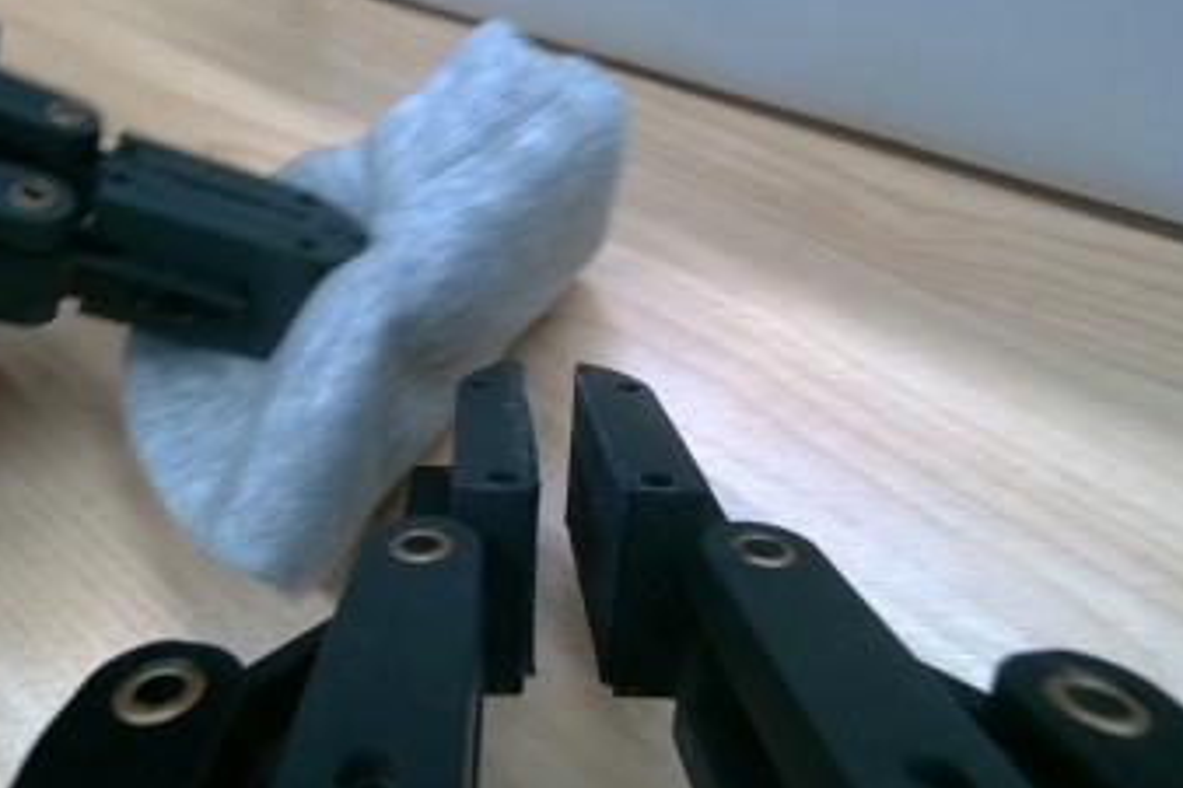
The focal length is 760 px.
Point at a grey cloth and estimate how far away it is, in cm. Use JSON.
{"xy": [278, 443], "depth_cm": 10.5}
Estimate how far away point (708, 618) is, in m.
0.063
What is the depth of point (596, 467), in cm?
8.0
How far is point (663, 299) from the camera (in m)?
0.142
